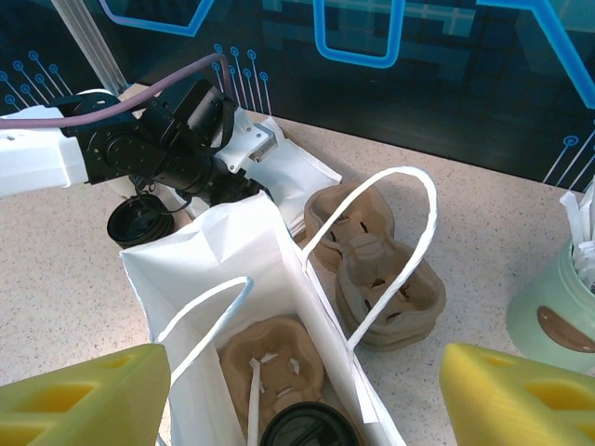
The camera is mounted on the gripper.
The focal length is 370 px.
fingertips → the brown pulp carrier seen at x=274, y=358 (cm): 38.4
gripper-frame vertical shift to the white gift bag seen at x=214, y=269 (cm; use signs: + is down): 9.3
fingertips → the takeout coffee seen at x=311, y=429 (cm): 26.9
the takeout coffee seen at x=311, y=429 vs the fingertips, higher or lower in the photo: lower
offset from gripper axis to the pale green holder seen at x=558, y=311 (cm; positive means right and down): [25.1, 15.8]
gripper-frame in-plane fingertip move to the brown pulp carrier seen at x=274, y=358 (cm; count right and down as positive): [-3.3, 27.6]
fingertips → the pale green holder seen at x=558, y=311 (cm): 36.4
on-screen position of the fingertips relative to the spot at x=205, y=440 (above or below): above
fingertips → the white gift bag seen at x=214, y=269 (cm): 22.1
